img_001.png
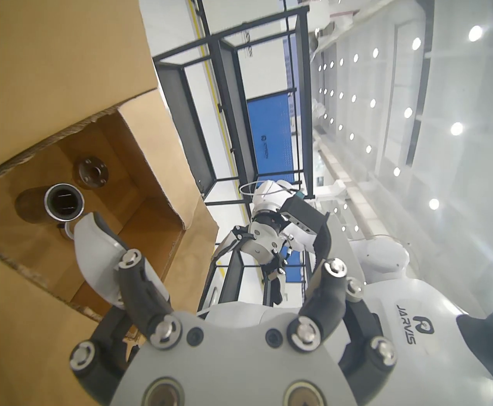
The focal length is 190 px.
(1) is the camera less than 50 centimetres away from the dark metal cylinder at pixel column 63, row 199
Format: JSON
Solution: {"estimate": true}
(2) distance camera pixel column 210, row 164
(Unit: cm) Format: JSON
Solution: {"estimate_cm": 140.5}
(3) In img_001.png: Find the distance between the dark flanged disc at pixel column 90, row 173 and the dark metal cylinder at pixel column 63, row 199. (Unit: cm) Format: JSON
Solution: {"estimate_cm": 11.8}
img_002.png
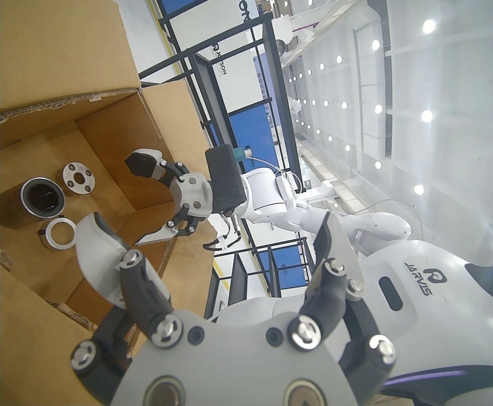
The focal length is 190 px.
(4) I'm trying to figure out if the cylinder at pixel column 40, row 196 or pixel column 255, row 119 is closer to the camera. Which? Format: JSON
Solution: {"estimate": "cylinder at pixel column 40, row 196"}
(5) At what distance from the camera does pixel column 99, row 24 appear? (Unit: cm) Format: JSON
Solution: {"estimate_cm": 20.9}
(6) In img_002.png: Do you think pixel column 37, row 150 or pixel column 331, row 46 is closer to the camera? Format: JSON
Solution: {"estimate": "pixel column 37, row 150"}
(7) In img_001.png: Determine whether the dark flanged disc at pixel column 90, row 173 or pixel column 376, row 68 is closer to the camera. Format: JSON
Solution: {"estimate": "dark flanged disc at pixel column 90, row 173"}
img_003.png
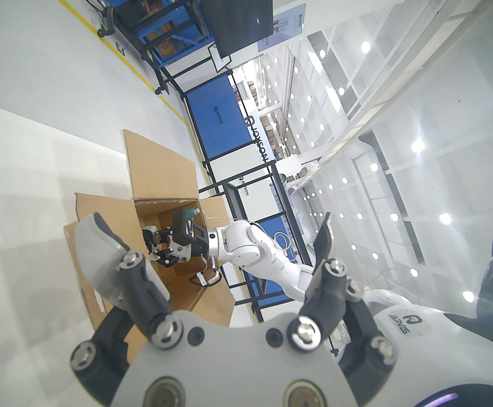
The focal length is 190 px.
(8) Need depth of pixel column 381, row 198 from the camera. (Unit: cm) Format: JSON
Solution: {"estimate_cm": 466.4}
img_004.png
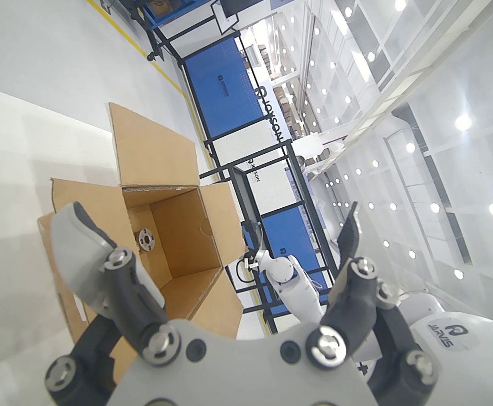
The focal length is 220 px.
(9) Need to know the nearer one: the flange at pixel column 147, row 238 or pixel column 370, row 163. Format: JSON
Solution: {"estimate": "flange at pixel column 147, row 238"}
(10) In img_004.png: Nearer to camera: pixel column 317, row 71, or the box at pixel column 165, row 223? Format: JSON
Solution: {"estimate": "box at pixel column 165, row 223"}
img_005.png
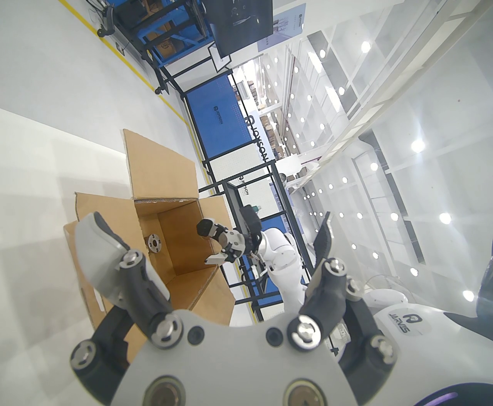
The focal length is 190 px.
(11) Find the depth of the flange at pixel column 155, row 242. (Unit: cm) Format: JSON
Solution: {"estimate_cm": 53.3}
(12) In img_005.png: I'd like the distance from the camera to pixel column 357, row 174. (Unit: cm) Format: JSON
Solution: {"estimate_cm": 506.4}
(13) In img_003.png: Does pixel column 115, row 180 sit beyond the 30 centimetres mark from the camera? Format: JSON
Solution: {"estimate": true}
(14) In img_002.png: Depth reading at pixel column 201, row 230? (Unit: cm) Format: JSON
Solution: {"estimate_cm": 41.0}
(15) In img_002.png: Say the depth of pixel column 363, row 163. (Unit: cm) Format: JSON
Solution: {"estimate_cm": 510.2}
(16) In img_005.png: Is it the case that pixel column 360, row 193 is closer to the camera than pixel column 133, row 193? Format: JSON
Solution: {"estimate": false}
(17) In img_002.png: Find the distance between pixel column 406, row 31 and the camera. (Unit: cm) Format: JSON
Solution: {"estimate_cm": 299.3}
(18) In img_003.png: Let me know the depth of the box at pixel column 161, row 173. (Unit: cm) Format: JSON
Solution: {"estimate_cm": 39.1}
